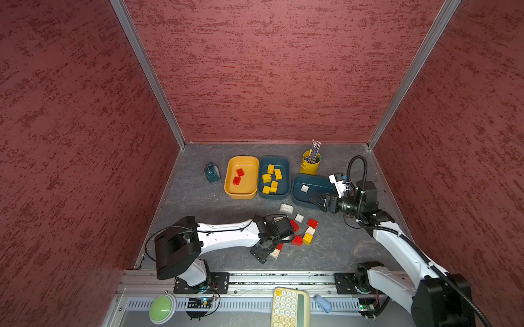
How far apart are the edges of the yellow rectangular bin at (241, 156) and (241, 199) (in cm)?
23.7
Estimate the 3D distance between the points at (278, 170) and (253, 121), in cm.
32.8
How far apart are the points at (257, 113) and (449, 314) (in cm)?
100.9
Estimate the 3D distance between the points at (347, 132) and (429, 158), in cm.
46.4
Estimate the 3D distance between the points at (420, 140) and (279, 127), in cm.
69.7
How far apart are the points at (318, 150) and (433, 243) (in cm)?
61.1
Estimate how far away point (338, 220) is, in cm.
92.9
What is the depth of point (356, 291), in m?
0.74
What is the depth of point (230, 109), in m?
1.08
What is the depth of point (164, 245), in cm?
45.4
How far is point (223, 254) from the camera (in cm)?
82.2
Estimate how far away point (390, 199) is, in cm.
105.2
